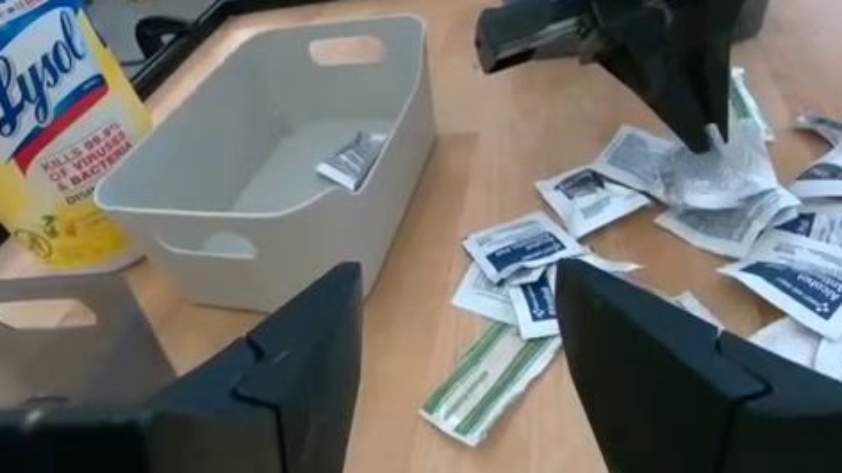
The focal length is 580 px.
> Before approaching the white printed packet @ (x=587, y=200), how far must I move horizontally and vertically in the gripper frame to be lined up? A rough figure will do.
0.09 m to the right, 0.06 m down
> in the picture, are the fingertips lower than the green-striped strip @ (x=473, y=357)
no
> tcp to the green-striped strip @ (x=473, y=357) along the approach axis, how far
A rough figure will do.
~0.12 m
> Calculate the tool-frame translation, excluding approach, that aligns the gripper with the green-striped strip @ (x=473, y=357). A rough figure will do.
0.02 m to the right, 0.11 m down
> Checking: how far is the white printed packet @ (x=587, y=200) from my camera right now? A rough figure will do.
~0.31 m
